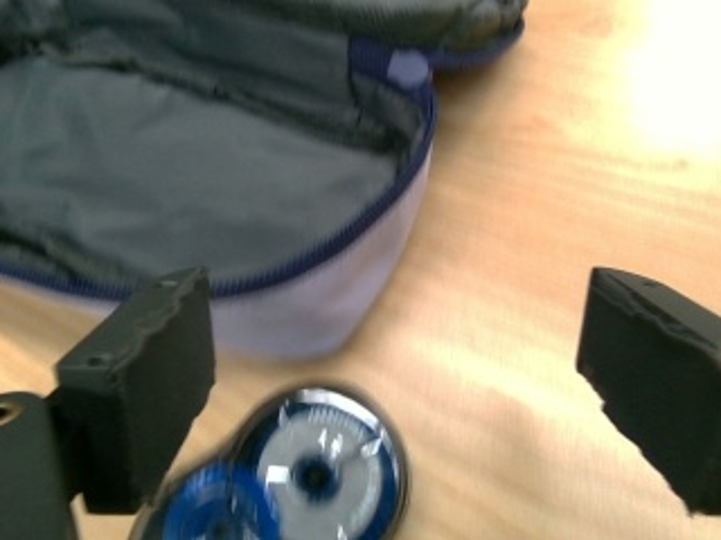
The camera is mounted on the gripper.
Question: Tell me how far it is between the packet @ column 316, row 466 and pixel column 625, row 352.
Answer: 79 mm

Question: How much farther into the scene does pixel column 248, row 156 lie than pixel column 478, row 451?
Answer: 48 mm

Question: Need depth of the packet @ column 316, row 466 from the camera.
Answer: 125 mm

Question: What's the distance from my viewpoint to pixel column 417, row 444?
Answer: 137 mm

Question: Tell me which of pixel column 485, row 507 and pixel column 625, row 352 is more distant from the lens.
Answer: pixel column 485, row 507

